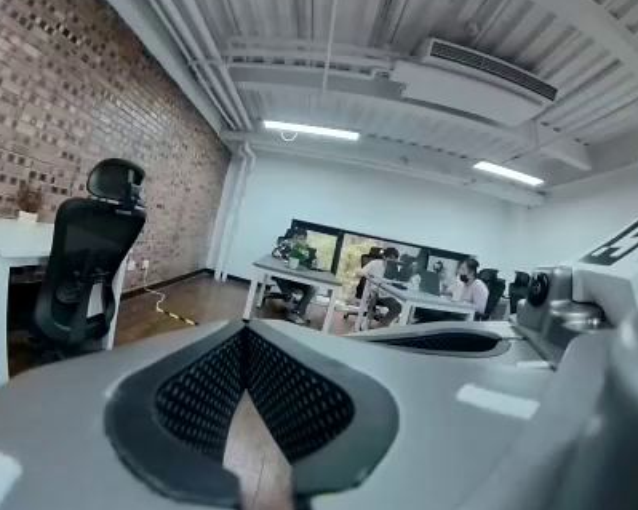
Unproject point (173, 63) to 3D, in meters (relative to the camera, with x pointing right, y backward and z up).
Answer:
(-1.321, -1.575, 1.862)

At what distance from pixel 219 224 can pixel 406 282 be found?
9.954 ft

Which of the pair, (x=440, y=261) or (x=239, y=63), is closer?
(x=239, y=63)

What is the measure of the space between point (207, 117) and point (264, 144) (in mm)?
1024

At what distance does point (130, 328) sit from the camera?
1.56 metres

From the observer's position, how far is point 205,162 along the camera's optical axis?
2.99 meters

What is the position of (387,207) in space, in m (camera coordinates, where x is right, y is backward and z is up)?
(1.224, -4.302, 0.808)

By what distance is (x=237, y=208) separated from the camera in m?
3.82

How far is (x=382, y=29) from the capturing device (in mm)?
1606

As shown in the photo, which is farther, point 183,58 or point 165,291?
point 165,291

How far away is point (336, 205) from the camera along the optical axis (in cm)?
415.9

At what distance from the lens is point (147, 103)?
58.02 inches

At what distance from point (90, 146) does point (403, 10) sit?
8.636 ft

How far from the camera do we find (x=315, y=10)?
56.69 inches

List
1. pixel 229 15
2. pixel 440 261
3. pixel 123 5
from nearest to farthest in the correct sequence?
pixel 123 5 < pixel 229 15 < pixel 440 261

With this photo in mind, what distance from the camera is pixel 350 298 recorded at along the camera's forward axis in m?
4.28

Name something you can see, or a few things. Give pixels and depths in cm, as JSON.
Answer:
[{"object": "chair", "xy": [83, 274], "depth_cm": 73.4}]

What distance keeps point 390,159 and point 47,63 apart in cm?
400.3
